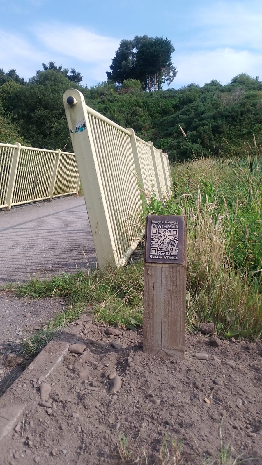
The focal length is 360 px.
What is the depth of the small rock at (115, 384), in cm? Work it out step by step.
Edge pixels: (115, 375), (115, 393)
Actual size ~ 9.9 cm
Size in pixels = 393 - 375 = 18 px
Depth = focal length * actual size / size in pixels = 360 * 9.9 / 18 = 198.0 cm
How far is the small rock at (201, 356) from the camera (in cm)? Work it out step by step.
Edge pixels: (193, 356), (208, 357)
Actual size ~ 9.6 cm
Size in pixels = sqrt((208 - 193)**2 + (357 - 356)**2) = 15 px
Depth = focal length * actual size / size in pixels = 360 * 9.6 / 15 = 230.4 cm
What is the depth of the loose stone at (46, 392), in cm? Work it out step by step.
Edge pixels: (45, 382), (43, 402)
Actual size ~ 10.1 cm
Size in pixels = sqrt((45 - 43)**2 + (402 - 382)**2) = 20 px
Depth = focal length * actual size / size in pixels = 360 * 10.1 / 20 = 181.8 cm
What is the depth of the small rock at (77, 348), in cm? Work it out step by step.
Edge pixels: (68, 348), (86, 348)
Actual size ~ 10.9 cm
Size in pixels = 86 - 68 = 18 px
Depth = focal length * actual size / size in pixels = 360 * 10.9 / 18 = 218.0 cm
